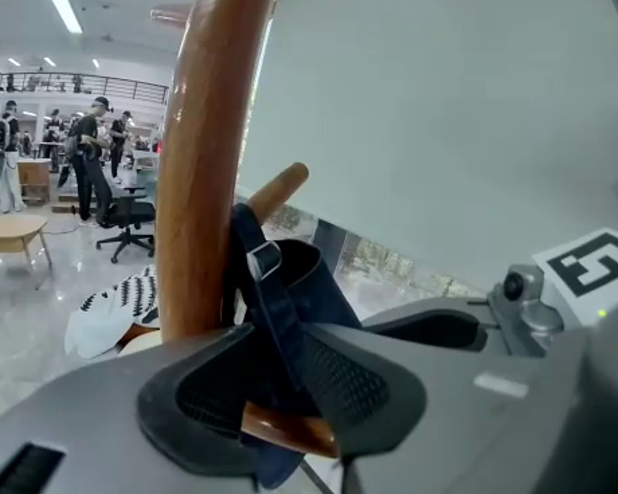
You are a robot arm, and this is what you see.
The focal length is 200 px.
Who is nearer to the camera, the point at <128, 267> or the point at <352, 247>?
The point at <352, 247>
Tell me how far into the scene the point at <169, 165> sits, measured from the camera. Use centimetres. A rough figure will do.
6 cm
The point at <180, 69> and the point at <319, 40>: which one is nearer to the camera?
The point at <180, 69>
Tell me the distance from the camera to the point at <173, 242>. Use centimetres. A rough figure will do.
7 cm
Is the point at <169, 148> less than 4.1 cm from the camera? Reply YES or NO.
NO
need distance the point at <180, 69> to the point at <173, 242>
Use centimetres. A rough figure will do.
7 cm
